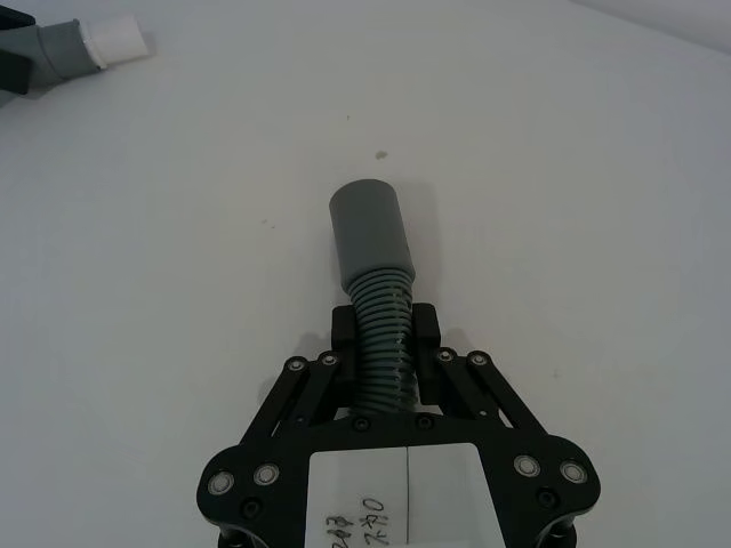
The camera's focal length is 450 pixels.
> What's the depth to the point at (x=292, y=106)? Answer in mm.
211 mm
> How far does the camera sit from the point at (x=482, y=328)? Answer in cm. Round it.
16 cm
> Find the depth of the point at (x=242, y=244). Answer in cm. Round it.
18 cm
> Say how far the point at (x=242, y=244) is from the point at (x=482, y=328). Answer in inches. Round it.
4 in
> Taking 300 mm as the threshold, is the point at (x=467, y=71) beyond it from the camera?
no
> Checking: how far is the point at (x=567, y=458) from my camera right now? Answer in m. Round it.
0.11 m
